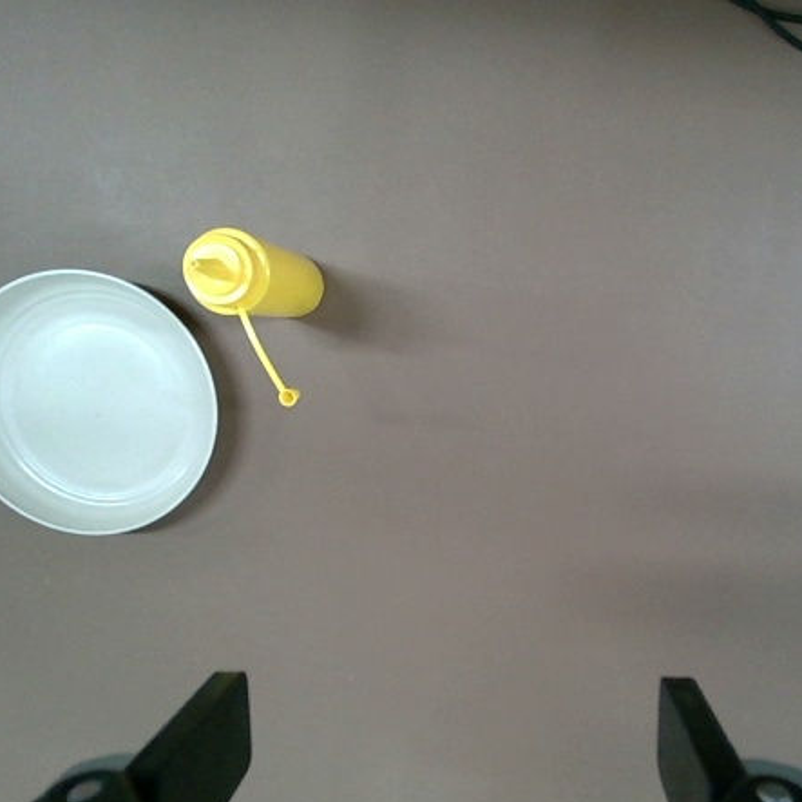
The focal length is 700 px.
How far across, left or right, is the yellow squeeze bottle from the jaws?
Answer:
Approximately 13.4 centimeters to the left.
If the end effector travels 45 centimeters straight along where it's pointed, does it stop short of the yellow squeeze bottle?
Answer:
no
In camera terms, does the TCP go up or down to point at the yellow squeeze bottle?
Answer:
Shift up.
